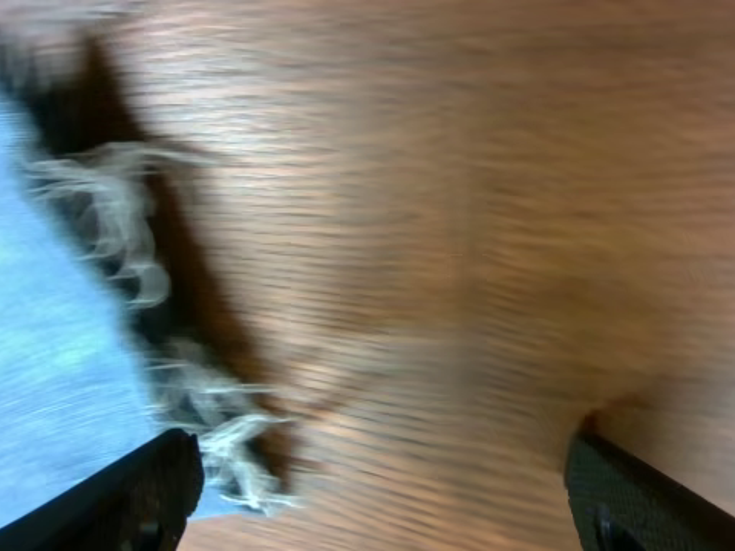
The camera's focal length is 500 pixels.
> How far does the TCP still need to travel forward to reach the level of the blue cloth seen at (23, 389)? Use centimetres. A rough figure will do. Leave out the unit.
4
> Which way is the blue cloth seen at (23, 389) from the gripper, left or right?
left
